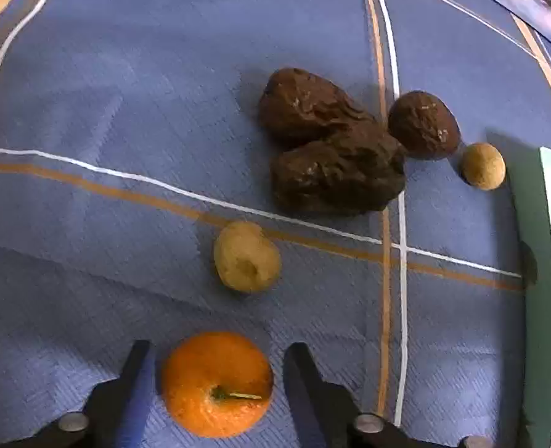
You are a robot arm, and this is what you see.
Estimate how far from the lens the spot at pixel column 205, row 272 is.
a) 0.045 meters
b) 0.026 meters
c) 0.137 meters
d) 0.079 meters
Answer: c
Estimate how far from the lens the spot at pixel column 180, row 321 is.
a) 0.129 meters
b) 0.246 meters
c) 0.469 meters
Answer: a
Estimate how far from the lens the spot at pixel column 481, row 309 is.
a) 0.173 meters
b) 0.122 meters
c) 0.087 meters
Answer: a
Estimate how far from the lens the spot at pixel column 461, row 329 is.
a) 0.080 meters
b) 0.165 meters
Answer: b
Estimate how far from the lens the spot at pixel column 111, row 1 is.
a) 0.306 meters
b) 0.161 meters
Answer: b
